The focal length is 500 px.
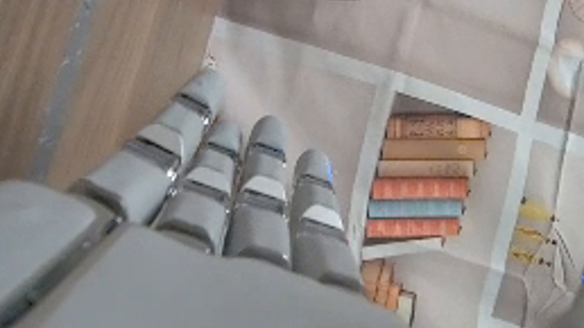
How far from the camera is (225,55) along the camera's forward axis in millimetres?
512

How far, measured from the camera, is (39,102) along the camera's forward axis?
0.22 metres

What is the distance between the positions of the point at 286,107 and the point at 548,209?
0.29m

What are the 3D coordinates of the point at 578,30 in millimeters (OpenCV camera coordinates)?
(310, -134, 527)

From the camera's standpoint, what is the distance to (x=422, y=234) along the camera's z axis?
52.4cm

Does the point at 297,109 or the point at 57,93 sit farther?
the point at 297,109

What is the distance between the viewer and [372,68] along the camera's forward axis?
517 millimetres

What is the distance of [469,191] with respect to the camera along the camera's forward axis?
52.4 centimetres

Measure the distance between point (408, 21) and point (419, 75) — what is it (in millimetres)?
55

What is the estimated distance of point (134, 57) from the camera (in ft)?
1.05

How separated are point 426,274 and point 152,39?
1.146ft

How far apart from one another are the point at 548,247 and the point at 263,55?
0.35 metres

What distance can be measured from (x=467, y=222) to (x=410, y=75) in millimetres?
154

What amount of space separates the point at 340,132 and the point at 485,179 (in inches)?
6.30

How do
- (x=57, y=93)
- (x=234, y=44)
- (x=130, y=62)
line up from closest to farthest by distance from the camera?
(x=57, y=93)
(x=130, y=62)
(x=234, y=44)

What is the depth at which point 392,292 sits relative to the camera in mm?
515

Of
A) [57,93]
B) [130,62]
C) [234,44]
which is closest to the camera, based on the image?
[57,93]

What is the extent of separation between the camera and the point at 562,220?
0.53 metres

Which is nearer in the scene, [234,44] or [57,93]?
[57,93]

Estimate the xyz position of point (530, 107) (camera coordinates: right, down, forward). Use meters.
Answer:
(0.255, -0.056, 0.526)

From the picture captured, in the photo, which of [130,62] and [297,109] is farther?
[297,109]

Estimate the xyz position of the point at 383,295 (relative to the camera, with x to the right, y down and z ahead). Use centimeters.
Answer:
(9.4, 12.1, 51.1)

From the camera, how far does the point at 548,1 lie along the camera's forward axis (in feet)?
1.73
